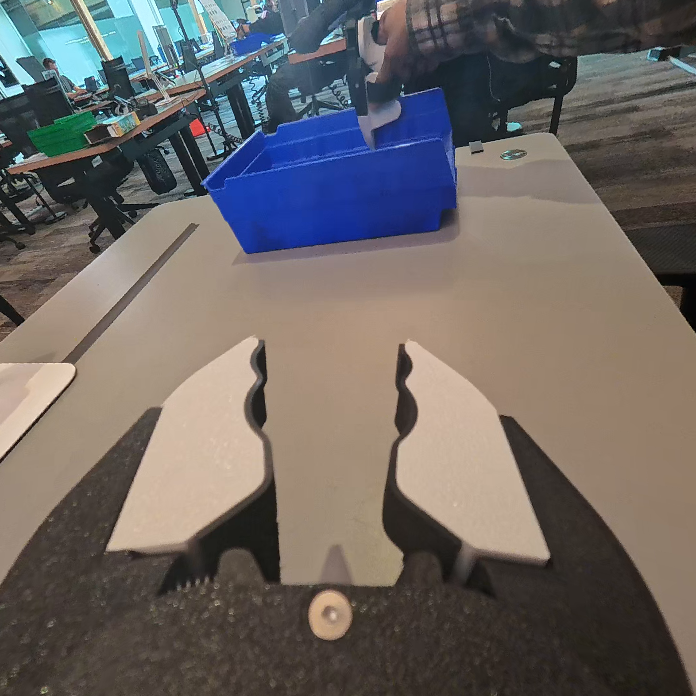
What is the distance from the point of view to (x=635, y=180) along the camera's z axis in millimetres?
1885

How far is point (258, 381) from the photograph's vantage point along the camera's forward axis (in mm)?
99

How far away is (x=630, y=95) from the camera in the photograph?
2738mm

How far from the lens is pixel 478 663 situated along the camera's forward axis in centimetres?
4.4

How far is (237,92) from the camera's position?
144.82 inches

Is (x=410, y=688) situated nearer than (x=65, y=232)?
Yes

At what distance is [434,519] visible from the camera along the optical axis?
65 millimetres

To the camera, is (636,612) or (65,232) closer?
(636,612)

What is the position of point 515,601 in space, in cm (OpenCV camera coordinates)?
(2.6, 3.9, 5.4)

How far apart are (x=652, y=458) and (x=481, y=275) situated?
21.0cm

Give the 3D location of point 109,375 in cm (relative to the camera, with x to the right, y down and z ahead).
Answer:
(-25.6, 3.0, 36.8)

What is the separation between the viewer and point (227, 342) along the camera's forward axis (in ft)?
1.205

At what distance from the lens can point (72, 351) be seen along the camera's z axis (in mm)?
416

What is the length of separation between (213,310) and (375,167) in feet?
0.789

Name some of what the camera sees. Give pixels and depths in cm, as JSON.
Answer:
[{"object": "grey table", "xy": [507, 312], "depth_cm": 31.7}]

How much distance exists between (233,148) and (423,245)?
3.407 metres

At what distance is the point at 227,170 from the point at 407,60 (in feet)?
0.829
